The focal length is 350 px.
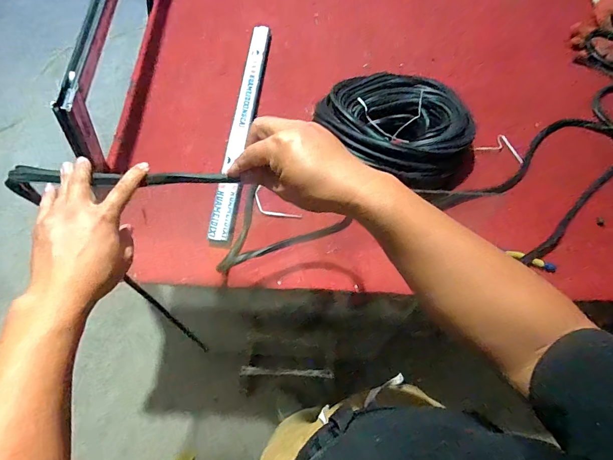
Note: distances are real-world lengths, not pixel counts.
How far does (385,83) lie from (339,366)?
1065mm

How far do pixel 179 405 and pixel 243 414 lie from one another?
0.275m

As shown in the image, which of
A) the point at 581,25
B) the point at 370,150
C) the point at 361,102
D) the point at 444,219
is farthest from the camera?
the point at 581,25

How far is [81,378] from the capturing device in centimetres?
147.1

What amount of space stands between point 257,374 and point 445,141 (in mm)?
1161

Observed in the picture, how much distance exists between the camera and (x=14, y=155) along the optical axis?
82.77 inches

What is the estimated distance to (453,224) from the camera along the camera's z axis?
1.158 ft

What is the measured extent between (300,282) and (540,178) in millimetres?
1002

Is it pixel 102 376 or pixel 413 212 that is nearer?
pixel 413 212

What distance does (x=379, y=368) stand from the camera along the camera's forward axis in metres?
1.372

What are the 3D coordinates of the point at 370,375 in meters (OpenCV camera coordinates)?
(0.252, 0.571, 1.374)

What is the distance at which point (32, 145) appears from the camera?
2.191 meters

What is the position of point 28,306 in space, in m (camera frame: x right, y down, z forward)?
(-0.268, 0.073, 0.339)

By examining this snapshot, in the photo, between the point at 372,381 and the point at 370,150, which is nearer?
the point at 370,150

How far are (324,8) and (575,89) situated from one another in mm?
832

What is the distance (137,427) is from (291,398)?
0.657 m

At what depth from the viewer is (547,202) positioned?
1.254 meters

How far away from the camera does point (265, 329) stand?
149.6 cm

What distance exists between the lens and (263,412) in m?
1.431

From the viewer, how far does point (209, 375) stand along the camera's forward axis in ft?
4.936

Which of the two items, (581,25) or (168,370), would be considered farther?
(168,370)

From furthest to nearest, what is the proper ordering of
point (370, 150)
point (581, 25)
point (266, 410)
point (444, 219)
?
point (266, 410)
point (581, 25)
point (370, 150)
point (444, 219)

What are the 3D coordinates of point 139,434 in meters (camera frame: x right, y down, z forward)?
(-0.688, 0.843, 1.450)
